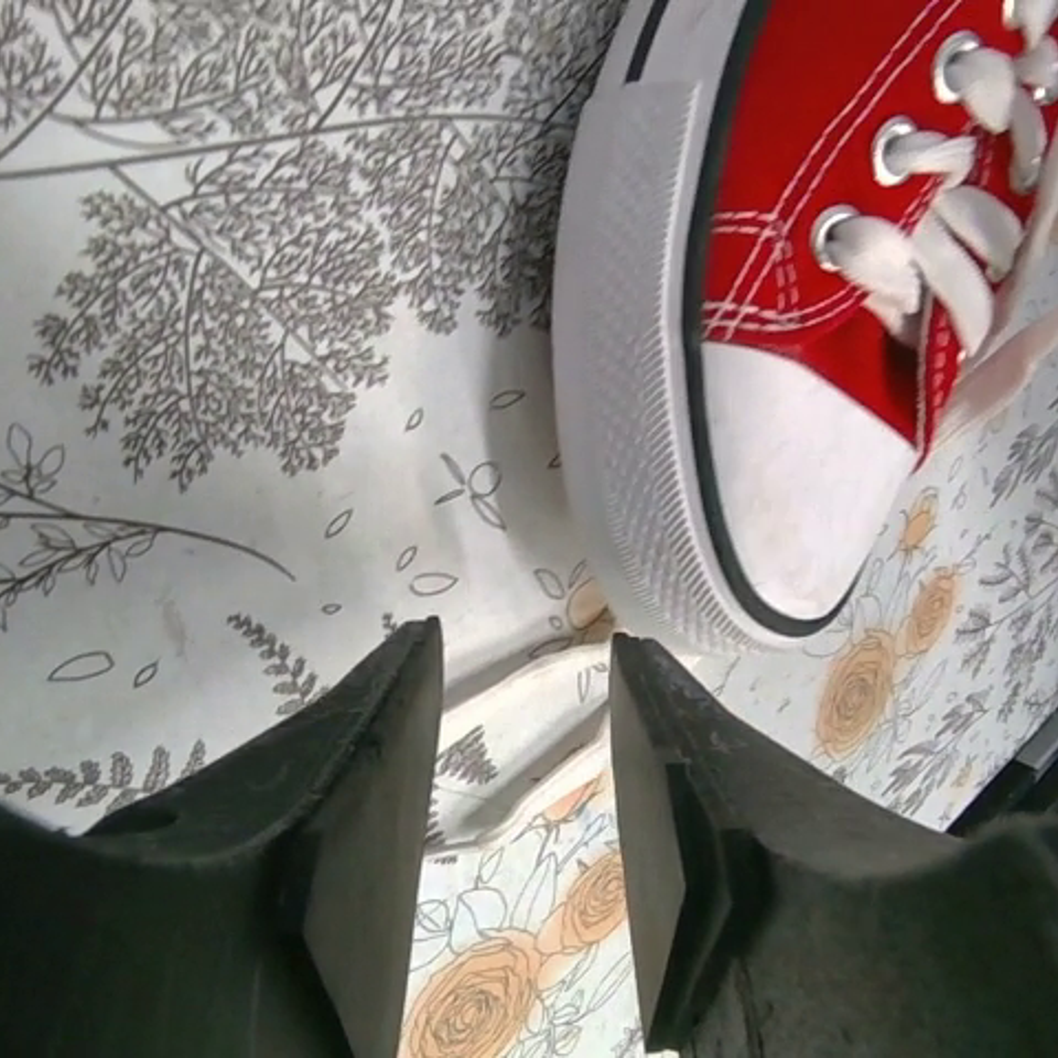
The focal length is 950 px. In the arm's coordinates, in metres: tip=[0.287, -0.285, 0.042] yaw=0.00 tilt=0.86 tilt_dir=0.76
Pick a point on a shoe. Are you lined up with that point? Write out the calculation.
Shoe: pixel (827, 153)
Where the gripper would land if lowered straight down: (421, 602)
Gap right in the image ~ 0.045 m
Gap up in the image ~ 0.075 m
Image right, in the arm's axes = (cos(yaw), sin(yaw)) = (cos(0.00), sin(0.00)) = (1.000, 0.000)
Image up, in the arm's axes = (-sin(yaw), cos(yaw)) = (0.000, 1.000)
Move = gap right * image right + gap up * image up = 0.045 * (1.000, 0.000) + 0.075 * (0.000, 1.000) = (0.045, 0.075) m
New position = tip + move = (0.287, -0.285) + (0.045, 0.075) = (0.332, -0.210) m
Distance to move = sqrt(0.045**2 + 0.075**2) = 0.087 m
Lined up (within 0.02 m)? 0.087 >= 0.02, so no
